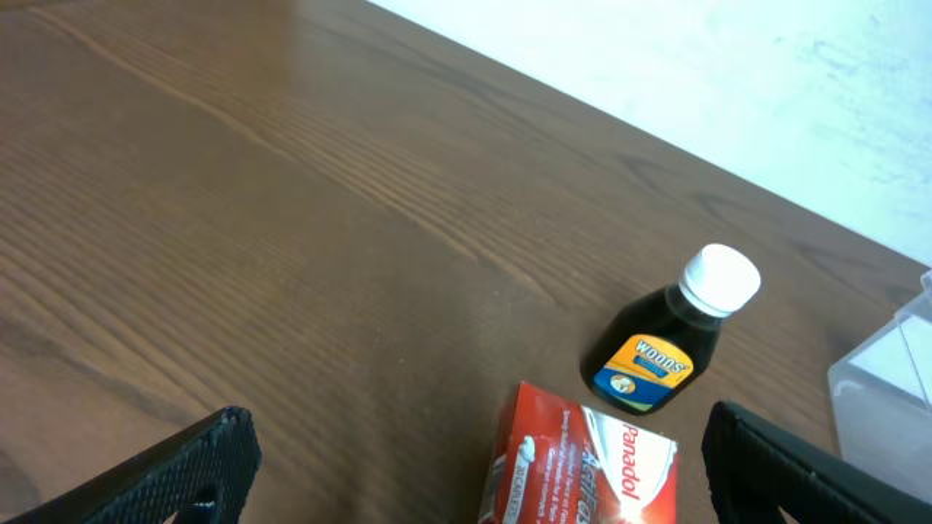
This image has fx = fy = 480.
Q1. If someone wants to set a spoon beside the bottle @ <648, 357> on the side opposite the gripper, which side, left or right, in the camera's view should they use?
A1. right

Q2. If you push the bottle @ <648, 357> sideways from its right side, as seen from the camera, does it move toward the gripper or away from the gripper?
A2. toward the gripper

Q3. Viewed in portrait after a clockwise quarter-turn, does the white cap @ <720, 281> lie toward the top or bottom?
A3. bottom

